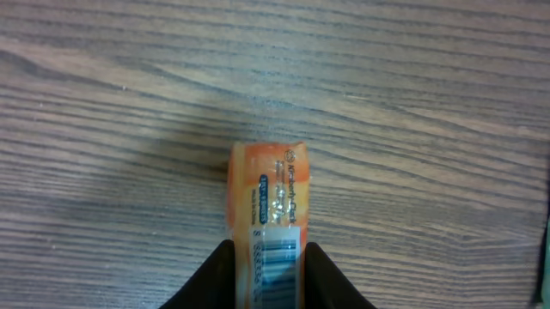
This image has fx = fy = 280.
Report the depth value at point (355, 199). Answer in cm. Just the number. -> 15.9
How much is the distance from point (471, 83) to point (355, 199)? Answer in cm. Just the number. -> 10.1
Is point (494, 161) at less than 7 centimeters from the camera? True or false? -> false
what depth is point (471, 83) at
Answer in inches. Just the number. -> 6.6
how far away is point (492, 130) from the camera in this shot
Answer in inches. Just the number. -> 6.8
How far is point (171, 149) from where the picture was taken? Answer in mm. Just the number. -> 142
